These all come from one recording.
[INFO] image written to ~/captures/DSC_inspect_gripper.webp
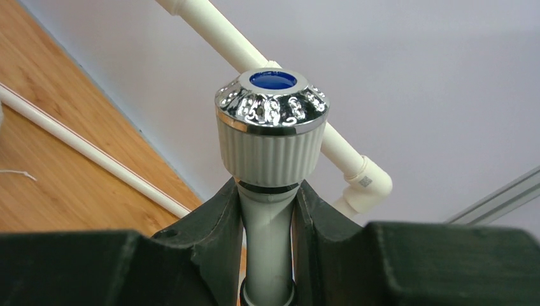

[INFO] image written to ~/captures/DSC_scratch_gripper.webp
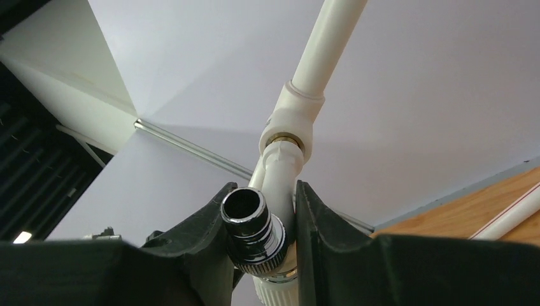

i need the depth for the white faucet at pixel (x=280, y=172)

0.150 metres

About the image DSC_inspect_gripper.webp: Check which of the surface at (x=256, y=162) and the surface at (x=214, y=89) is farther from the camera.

The surface at (x=214, y=89)

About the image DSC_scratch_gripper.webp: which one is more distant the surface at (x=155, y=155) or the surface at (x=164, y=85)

The surface at (x=155, y=155)

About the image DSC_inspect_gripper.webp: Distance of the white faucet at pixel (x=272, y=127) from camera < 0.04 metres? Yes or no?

No

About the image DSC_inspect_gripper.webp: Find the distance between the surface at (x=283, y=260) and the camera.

0.112 metres

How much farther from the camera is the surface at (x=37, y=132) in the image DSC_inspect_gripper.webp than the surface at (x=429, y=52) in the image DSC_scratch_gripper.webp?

0.084 metres

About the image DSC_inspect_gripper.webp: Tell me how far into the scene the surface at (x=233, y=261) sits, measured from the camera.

0.094 metres

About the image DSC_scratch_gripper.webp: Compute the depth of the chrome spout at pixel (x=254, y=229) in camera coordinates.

0.104 metres

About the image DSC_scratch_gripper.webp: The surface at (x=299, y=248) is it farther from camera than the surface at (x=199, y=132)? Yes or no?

No

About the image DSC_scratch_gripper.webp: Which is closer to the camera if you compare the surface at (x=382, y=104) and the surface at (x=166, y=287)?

The surface at (x=166, y=287)

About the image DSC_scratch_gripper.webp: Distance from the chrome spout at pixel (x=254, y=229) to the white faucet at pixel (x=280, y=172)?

0.051 metres

